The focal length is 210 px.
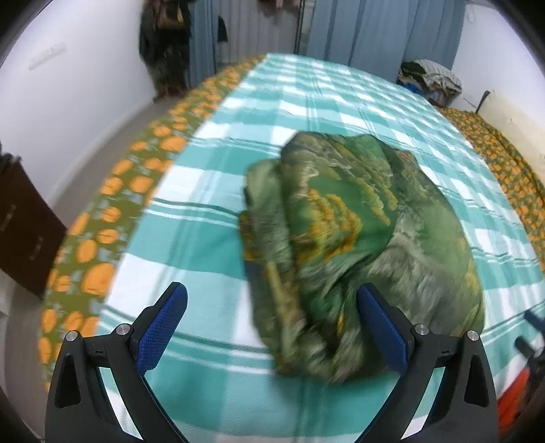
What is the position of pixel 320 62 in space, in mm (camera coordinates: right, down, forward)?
(335, -1116, 1084)

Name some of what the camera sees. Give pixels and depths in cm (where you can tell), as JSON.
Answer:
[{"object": "teal-and-white checked sheet", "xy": [211, 211], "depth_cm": 27.1}, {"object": "folded green garment", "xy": [357, 238], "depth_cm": 13.2}, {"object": "brown cabinet", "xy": [23, 225]}]

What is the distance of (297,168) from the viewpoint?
0.17 m

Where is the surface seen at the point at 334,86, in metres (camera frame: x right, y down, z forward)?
(0.266, -0.591, 0.722)

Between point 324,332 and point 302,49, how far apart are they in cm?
245.8

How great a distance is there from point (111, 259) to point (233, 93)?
1.879ft

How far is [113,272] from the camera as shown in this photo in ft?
0.65

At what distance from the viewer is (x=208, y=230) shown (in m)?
0.25

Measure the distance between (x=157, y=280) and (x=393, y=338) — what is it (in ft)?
0.74

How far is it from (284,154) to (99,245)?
0.852ft

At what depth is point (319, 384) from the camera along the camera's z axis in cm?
15.7

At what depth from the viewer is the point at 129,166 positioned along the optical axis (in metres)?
0.30

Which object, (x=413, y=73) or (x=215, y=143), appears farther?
(x=413, y=73)

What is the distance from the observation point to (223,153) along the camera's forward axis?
1.143 ft

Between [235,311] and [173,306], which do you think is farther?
[235,311]

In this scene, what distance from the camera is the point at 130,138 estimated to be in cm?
128.9

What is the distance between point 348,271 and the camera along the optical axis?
0.394 ft

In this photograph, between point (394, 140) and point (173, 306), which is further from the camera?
point (394, 140)
